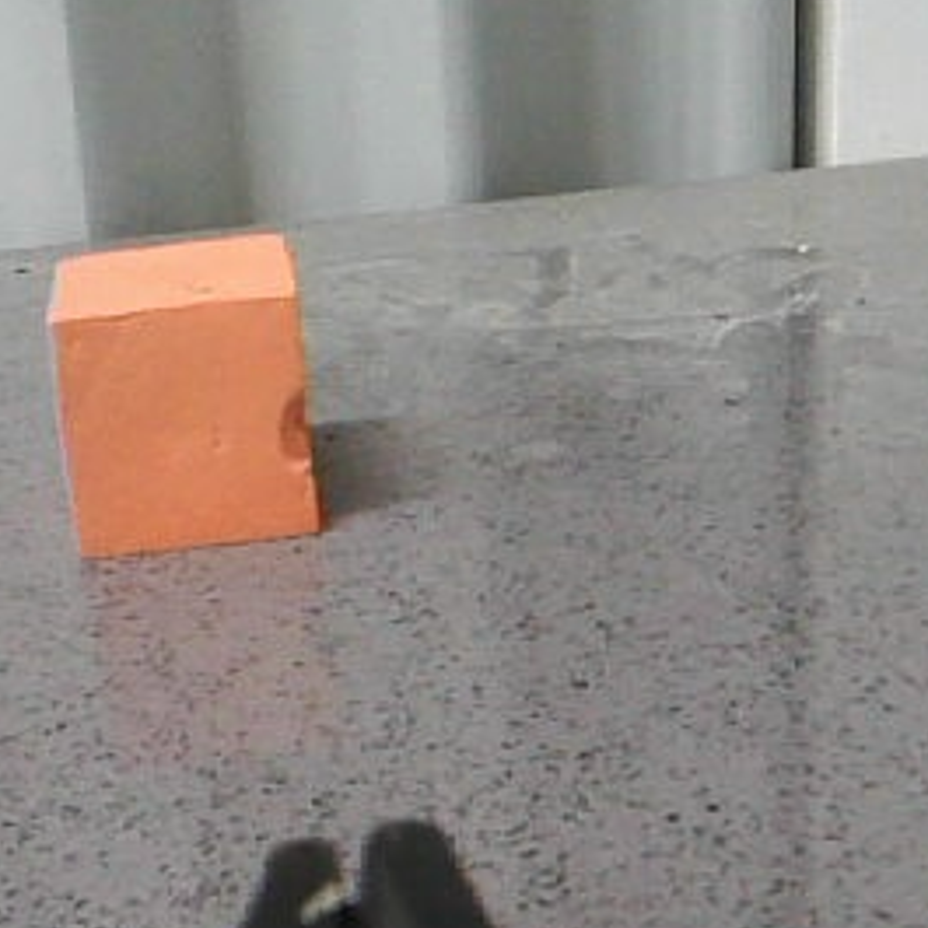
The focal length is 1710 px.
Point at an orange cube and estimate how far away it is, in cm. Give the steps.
Pixel: (180, 397)
Edges: (61, 408), (308, 381)
Apparent size = sqrt((308 - 61)^2 + (408 - 381)^2) = 248 px
Physical size: about 5.7 cm
Depth = focal length * physical size / apparent size = 1710 * 5.7 / 248 = 39.3 cm
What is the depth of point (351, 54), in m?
0.70
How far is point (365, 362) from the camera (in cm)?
52.6
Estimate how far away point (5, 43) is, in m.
0.70
